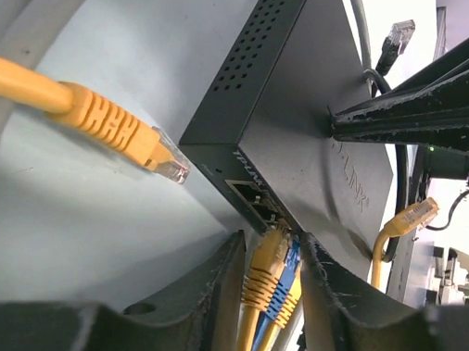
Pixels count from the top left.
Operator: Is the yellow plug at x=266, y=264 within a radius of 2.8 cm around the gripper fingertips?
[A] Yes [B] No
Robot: A
